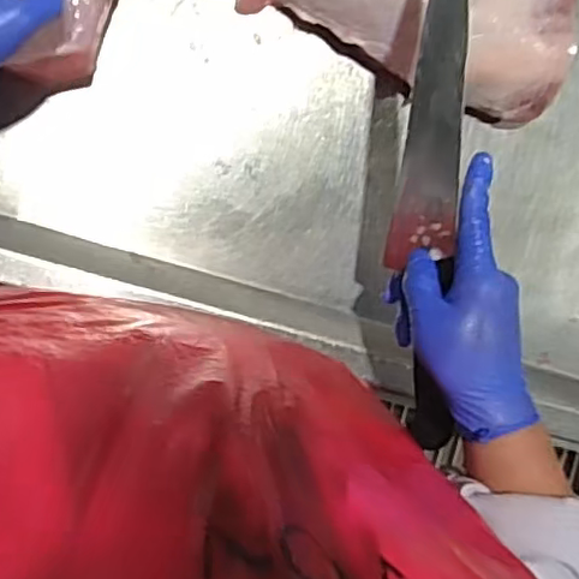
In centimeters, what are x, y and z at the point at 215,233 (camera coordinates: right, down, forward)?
(-6.2, -4.7, 58.6)

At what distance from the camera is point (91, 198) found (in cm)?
56.6

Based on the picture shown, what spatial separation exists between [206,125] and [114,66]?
0.089 metres

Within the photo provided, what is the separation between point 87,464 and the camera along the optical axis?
27.8 cm

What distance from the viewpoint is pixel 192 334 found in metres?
0.428

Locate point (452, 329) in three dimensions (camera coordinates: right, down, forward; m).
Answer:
(0.101, 0.024, 0.476)

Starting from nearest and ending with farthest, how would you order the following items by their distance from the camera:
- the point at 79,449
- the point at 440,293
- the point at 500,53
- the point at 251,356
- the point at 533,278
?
the point at 79,449 → the point at 251,356 → the point at 440,293 → the point at 500,53 → the point at 533,278

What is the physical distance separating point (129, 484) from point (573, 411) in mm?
482

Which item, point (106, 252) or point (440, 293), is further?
point (106, 252)

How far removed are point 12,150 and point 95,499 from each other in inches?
14.45

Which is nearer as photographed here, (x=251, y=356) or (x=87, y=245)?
(x=251, y=356)

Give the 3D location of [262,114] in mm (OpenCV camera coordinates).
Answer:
(-23, -144, 577)

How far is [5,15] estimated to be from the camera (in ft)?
1.346

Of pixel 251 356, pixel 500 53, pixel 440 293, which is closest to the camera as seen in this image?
pixel 251 356

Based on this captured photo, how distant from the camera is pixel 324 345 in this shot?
59.2 cm

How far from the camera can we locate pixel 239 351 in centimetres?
42.0

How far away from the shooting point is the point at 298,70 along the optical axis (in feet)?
1.898

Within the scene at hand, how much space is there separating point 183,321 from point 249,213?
0.161m

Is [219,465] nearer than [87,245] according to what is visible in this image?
Yes

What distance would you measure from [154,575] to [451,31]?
38.1 cm

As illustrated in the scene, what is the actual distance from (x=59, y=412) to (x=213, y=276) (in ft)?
0.961

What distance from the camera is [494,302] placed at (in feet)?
1.575

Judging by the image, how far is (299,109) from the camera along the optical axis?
0.583 metres
